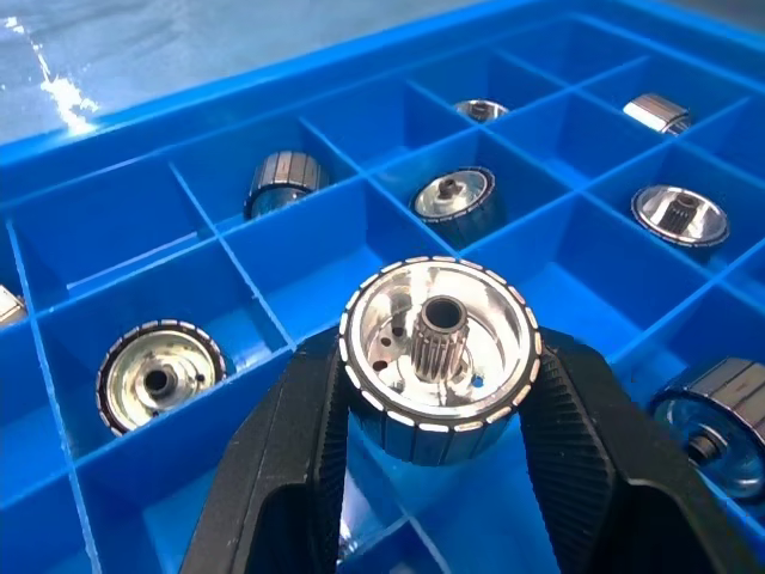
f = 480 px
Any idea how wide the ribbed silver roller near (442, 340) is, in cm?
3.4
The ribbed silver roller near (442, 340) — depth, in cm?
8.0
